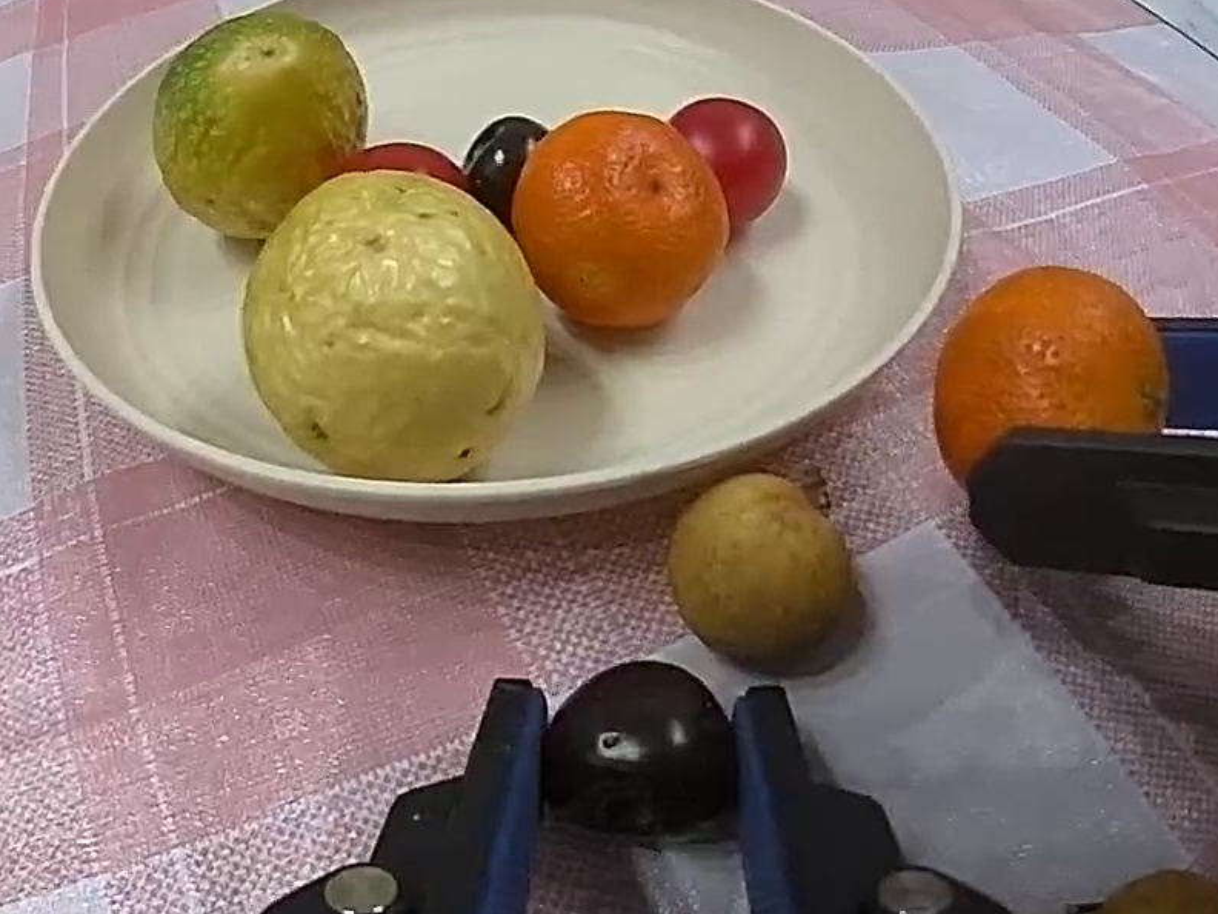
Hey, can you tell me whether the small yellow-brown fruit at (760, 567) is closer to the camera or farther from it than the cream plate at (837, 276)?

closer

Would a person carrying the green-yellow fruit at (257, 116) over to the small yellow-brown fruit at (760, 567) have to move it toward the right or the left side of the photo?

right

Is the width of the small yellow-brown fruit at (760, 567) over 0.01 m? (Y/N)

Y

